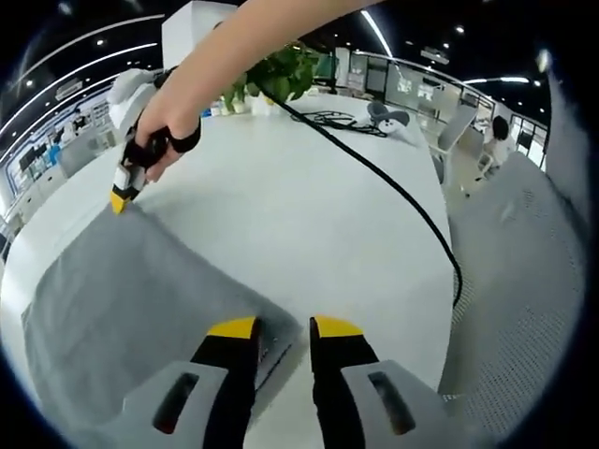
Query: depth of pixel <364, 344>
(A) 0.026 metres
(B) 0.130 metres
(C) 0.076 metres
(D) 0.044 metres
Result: C
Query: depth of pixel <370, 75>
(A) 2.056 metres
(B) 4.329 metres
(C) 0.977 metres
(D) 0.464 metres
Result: B
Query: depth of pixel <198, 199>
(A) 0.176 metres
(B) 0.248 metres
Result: B
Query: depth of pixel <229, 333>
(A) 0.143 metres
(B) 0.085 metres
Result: B
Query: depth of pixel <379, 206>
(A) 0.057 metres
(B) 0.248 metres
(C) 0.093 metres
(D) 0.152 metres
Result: B
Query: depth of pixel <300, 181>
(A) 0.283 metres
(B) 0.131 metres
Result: A
